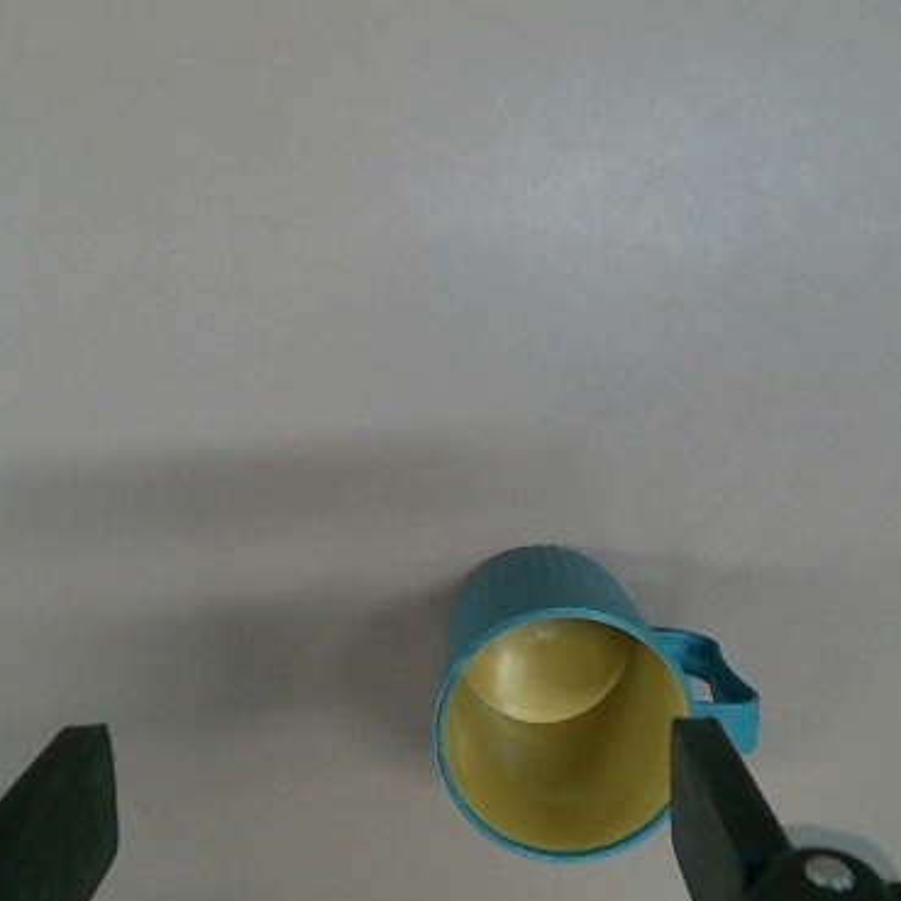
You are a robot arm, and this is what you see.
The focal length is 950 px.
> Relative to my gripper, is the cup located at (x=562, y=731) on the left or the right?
Right!
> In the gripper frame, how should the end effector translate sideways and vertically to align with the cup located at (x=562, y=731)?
Go 5.5 centimetres to the right and 9.5 centimetres down.
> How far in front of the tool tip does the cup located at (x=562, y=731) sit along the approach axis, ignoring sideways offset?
Around 19.5 centimetres to go.
